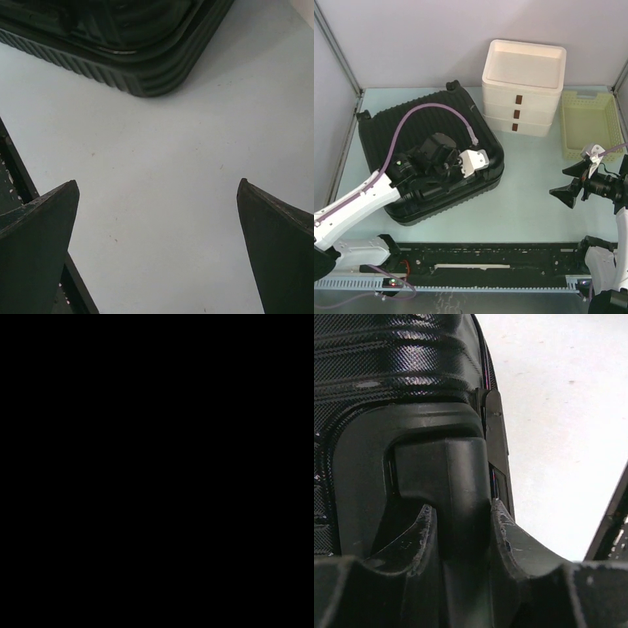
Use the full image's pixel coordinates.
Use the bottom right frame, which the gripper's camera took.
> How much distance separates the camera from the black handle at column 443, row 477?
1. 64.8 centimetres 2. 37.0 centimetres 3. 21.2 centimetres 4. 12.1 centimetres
4
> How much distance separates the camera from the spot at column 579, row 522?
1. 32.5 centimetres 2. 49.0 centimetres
1
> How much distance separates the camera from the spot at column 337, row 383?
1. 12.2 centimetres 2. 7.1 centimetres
1
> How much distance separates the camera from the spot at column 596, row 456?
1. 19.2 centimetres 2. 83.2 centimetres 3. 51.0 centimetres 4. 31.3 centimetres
4
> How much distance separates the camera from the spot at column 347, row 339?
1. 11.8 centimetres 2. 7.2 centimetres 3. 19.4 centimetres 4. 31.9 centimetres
1
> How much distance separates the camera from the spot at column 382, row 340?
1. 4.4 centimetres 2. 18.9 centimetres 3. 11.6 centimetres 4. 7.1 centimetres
3
